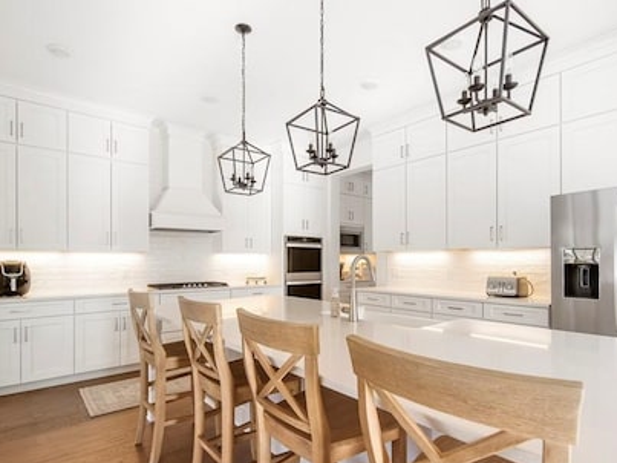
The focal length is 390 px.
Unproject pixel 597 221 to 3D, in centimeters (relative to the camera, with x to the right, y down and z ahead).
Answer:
(202, -6, 270)

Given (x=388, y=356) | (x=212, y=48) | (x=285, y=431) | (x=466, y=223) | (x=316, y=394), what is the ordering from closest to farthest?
1. (x=388, y=356)
2. (x=316, y=394)
3. (x=285, y=431)
4. (x=212, y=48)
5. (x=466, y=223)

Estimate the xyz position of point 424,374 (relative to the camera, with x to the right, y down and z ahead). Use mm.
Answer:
(215, 265, 695)

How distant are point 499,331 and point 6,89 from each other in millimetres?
4590

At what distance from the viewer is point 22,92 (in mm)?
3946

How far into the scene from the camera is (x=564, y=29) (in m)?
2.97

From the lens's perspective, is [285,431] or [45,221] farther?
[45,221]

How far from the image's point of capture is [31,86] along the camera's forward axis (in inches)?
156

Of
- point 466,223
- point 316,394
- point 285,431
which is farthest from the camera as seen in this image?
point 466,223

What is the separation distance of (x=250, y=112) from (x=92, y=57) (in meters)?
1.62

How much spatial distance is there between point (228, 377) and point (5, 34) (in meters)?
3.13

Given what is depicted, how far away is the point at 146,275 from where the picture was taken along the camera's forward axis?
4.84m

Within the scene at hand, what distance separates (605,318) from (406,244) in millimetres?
2075

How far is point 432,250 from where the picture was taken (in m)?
4.17

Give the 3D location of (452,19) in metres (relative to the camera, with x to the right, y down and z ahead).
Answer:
(1.01, -1.46, 2.85)

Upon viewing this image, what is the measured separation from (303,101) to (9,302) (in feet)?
11.1

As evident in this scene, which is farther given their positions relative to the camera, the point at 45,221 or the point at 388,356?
the point at 45,221

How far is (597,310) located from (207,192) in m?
4.38

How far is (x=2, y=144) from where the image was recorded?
3812 mm

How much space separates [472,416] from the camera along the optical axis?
647mm

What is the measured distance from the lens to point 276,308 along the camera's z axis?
99.5 inches

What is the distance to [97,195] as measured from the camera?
432 centimetres

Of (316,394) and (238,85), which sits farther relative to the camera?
(238,85)
